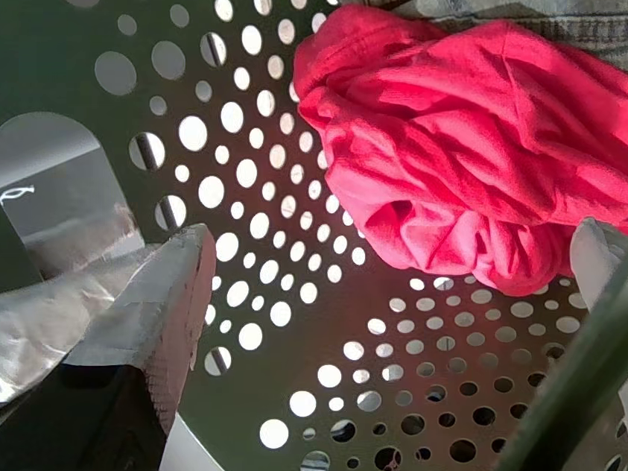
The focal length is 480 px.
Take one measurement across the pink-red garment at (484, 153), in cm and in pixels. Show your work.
Physical size: about 15.4 cm
Edge pixels: (455, 274), (515, 25)
Apparent size = sqrt((515 - 455)^2 + (274 - 25)^2) = 256 px
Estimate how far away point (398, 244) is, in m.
0.316
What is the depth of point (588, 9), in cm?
24.2
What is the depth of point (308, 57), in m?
0.283
